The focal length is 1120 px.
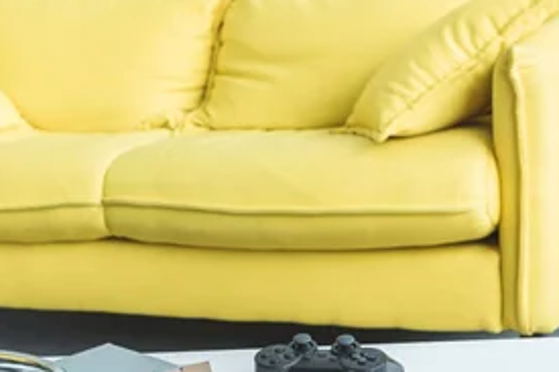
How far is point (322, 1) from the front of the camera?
2.58 metres

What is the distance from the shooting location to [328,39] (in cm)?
252

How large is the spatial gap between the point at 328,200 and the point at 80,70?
3.05 ft

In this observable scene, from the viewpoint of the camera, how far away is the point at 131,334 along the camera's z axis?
98.9 inches

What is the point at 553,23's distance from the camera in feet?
7.08

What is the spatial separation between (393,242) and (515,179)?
0.78ft

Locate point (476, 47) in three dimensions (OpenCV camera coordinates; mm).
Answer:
(366, -257, 2144)

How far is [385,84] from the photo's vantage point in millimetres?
2169

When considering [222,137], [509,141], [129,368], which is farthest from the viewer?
[222,137]

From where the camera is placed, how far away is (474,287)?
202cm

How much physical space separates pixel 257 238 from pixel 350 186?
207 millimetres

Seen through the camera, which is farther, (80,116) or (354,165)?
(80,116)

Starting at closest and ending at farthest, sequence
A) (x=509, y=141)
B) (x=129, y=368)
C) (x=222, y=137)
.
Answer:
(x=129, y=368), (x=509, y=141), (x=222, y=137)

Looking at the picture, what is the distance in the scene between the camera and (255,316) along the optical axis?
2.16m

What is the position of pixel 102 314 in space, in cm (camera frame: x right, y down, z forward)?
(-43, 31, 270)

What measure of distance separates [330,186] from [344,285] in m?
0.19

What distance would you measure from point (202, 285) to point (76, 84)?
76 centimetres

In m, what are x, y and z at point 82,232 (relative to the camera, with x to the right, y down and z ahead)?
(-0.40, 0.09, 2.22)

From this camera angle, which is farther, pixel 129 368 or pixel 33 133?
pixel 33 133

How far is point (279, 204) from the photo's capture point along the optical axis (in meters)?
2.06

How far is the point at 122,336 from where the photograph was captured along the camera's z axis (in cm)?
250

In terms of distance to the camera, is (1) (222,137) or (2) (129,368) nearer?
(2) (129,368)

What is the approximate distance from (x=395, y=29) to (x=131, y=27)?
2.15ft
